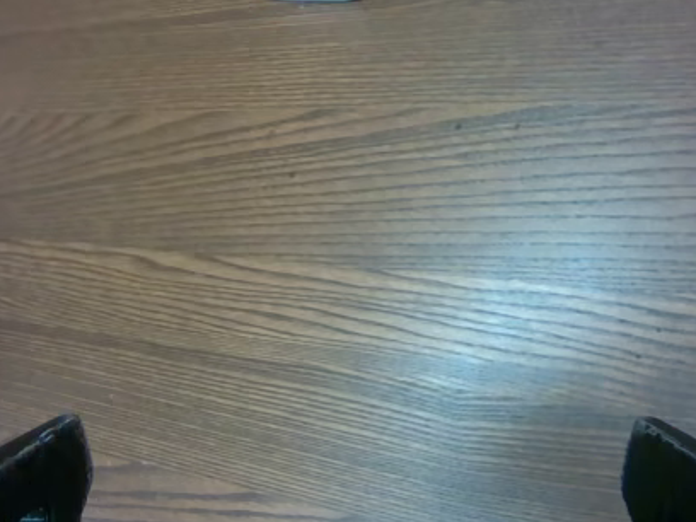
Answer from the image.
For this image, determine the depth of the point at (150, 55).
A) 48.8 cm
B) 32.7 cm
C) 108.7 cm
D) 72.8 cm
A
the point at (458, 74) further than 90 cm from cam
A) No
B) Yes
A
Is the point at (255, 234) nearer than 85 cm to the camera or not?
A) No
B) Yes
B
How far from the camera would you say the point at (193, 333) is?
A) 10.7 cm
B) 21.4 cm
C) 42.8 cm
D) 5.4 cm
C
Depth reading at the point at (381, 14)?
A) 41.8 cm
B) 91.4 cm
A
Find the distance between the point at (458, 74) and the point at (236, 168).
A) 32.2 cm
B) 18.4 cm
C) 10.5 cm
B
